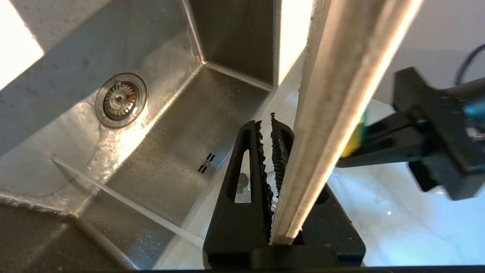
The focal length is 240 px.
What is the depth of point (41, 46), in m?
0.144
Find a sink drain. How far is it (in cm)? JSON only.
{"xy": [122, 94], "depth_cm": 47.4}
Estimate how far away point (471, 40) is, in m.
0.506
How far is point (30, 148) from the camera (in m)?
0.367
